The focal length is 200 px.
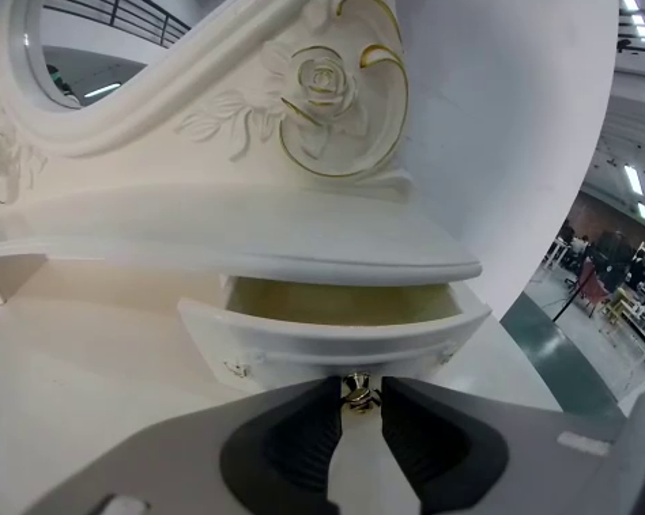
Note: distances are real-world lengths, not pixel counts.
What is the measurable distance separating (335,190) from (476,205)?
25.4cm

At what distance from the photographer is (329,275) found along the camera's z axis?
9.7 centimetres

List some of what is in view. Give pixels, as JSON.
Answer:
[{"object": "dressing table", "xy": [71, 362]}, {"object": "small metal knob", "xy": [355, 392]}]

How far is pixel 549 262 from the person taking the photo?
2.778 meters

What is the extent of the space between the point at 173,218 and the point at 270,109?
117 millimetres

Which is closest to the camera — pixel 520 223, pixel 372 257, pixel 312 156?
pixel 372 257

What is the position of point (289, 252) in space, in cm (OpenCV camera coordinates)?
(-1.6, -0.3, 10.0)

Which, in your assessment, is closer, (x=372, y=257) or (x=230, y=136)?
(x=372, y=257)

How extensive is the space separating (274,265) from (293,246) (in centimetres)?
1.5

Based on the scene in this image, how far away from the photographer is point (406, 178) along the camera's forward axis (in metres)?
0.207

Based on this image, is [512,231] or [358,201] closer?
[358,201]

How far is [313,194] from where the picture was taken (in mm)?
198

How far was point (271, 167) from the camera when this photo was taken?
0.623ft

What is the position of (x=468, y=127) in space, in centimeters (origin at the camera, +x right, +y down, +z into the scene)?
(19.3, -19.0, 22.0)

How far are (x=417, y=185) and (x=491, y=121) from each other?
0.520ft

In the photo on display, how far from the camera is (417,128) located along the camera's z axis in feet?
0.733

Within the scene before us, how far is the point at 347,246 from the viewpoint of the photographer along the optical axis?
0.361 feet

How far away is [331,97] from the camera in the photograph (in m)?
0.147
